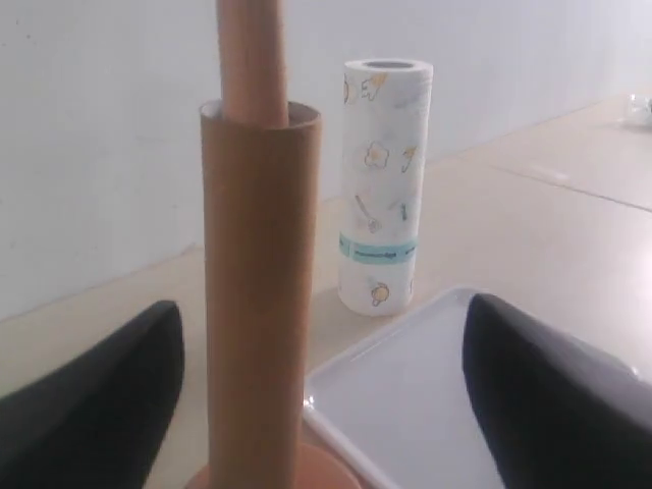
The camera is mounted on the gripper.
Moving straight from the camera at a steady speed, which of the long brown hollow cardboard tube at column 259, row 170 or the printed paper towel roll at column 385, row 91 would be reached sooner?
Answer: the long brown hollow cardboard tube
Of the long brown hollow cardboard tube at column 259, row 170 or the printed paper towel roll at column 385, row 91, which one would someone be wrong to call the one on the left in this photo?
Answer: the printed paper towel roll
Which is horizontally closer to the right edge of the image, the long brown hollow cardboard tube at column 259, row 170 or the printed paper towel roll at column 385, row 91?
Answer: the printed paper towel roll
